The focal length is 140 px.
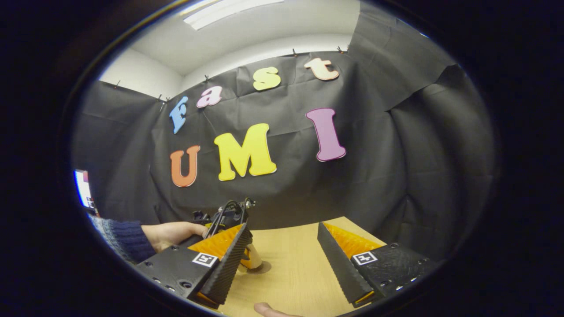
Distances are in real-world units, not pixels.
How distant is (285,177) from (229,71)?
1.18 m

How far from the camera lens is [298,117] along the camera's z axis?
2.434 ft

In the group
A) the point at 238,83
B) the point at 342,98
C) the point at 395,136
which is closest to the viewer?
the point at 395,136

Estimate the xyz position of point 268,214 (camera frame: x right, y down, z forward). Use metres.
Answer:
(-0.079, 0.307, 0.682)

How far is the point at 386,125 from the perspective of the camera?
0.61 metres

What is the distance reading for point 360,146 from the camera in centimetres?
65.3

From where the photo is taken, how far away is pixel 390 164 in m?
0.60

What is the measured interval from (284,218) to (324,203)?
0.22 metres

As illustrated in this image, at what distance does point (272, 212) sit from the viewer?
2.235 ft

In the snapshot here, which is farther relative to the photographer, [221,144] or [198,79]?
[198,79]

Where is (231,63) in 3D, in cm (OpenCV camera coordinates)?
(-82.8, -177.7, 158.1)

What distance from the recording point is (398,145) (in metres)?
0.58

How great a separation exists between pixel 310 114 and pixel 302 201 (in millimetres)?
509

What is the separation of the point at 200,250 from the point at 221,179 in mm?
719

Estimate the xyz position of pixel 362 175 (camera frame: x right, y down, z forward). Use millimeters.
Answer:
(399, 78, 634)

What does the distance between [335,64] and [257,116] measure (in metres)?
0.79

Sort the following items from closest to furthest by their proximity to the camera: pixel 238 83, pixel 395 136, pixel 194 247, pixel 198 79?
pixel 194 247
pixel 395 136
pixel 238 83
pixel 198 79

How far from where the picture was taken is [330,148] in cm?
65.3

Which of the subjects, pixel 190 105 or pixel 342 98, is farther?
pixel 190 105

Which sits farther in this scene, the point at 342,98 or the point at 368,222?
the point at 342,98

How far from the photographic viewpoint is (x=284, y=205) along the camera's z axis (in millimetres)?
677

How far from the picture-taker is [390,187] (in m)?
0.59

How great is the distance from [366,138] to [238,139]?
0.71 meters
